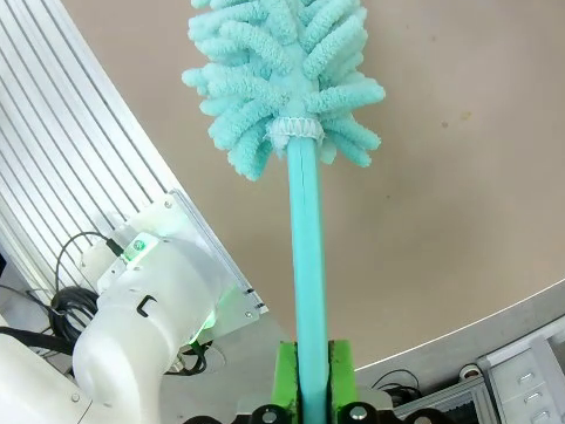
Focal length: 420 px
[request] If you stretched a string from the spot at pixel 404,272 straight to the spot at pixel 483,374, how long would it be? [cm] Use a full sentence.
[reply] The segment joining the spot at pixel 404,272 and the spot at pixel 483,374 has a length of 129.9 cm.
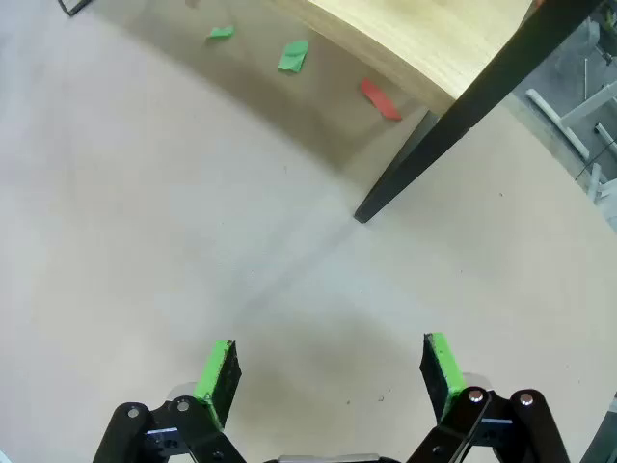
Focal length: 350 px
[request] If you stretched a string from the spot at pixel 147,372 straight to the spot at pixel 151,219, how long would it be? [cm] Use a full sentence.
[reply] The segment joining the spot at pixel 147,372 and the spot at pixel 151,219 has a length of 11.9 cm.
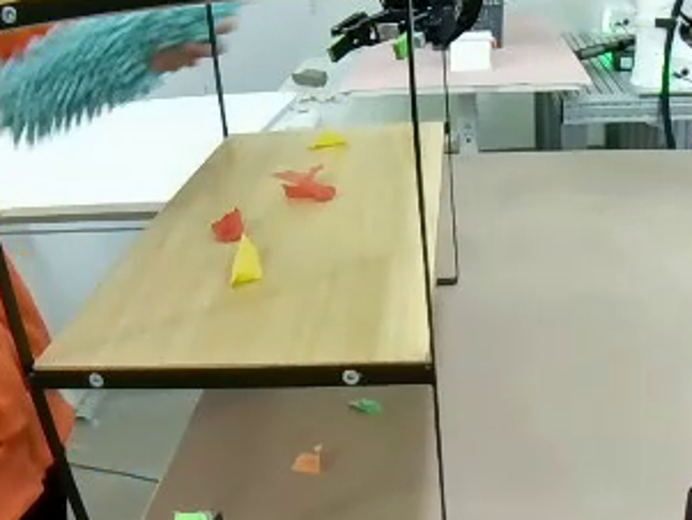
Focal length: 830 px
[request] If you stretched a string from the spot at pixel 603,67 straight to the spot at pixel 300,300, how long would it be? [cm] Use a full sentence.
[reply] The segment joining the spot at pixel 603,67 and the spot at pixel 300,300 has a length of 209.7 cm.
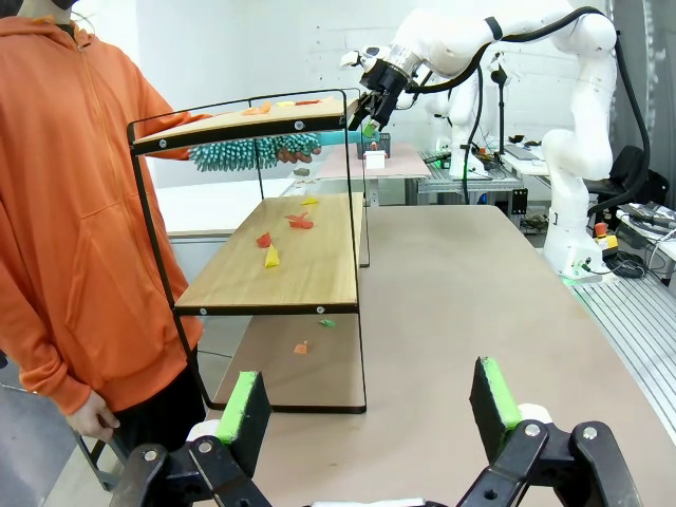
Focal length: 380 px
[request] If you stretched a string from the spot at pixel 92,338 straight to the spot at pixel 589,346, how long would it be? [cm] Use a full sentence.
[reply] The segment joining the spot at pixel 92,338 and the spot at pixel 589,346 has a length of 78.3 cm.
